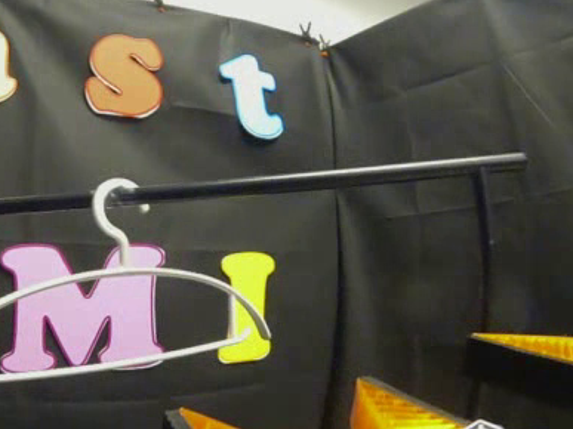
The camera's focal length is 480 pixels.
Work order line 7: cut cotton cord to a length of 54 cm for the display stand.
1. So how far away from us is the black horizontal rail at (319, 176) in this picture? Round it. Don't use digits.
Forty-five centimetres.
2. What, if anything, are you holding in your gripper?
I don't appear to be holding anything in my gripper.
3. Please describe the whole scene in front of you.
A black fabric backdrop fills most of the view, with colourful letters on it, including an orange s, a light-blue t, a purple M and a yellow I. In front of it, an empty white hanger hangs from a dark horizontal rail. Orange-yellow ribbed pieces with dark edges poke in at the bottom and lower right, and a pale area shows above the backdrop.
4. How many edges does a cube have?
A cube has 12 edges.
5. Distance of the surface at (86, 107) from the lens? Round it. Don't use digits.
One hundred four centimetres.
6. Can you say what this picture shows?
It shows a white clothes hanger on a dark rail in front of a black fabric backdrop with colourful letters on it.
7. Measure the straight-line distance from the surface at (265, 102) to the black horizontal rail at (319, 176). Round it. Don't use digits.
One hundred four centimetres.
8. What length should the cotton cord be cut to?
54 cm
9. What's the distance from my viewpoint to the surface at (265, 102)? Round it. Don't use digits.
One hundred forty-four centimetres.
